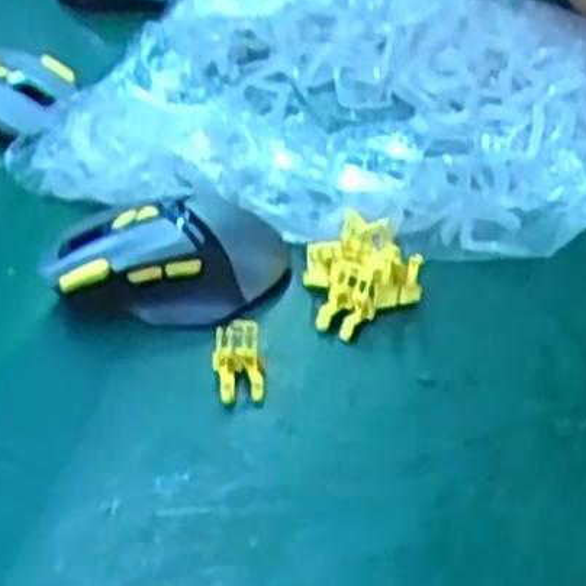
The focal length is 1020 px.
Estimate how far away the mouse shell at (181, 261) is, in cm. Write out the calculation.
Edges: (41, 267), (290, 267)
Physical size ~ 12.5 cm
Size in the image = 290 - 41 = 249 px
Depth = focal length * physical size / size in the image = 1020 * 12.5 / 249 = 51.2 cm
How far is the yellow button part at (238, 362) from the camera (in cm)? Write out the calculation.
Edges: (245, 319), (255, 404)
Physical size ~ 3.9 cm
Size in the image = sqrt((255 - 245)**2 + (404 - 319)**2) = 86 px
Depth = focal length * physical size / size in the image = 1020 * 3.9 / 86 = 46.3 cm
